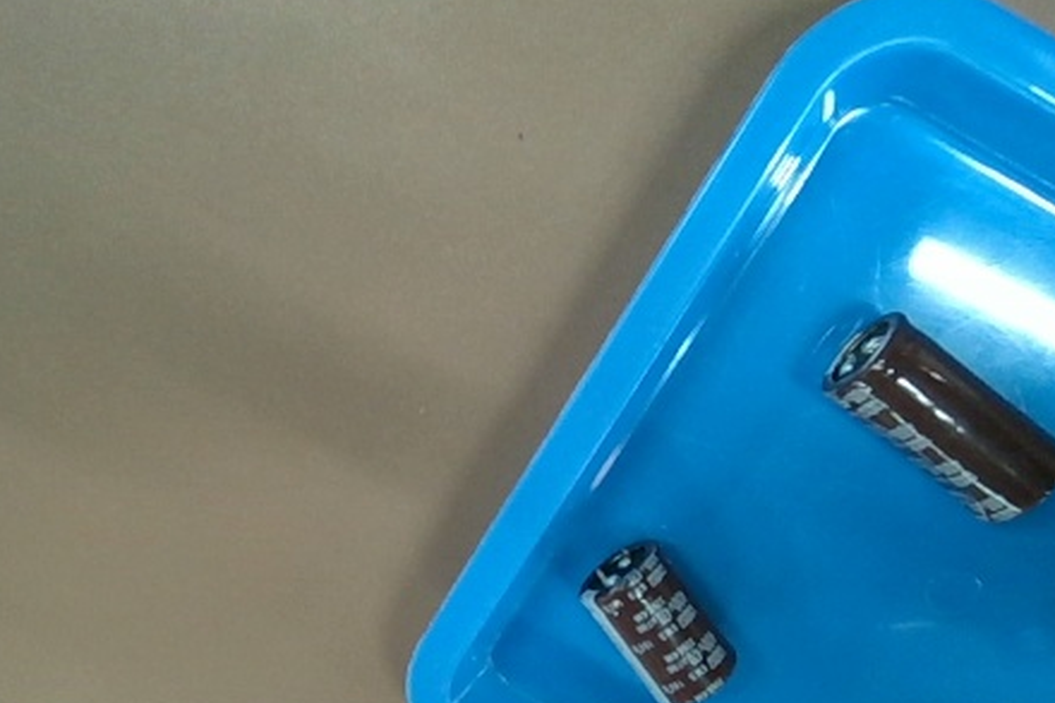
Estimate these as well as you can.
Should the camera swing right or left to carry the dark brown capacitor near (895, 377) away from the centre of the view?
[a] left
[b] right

[a]

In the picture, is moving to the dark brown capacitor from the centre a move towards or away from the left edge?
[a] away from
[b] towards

[a]

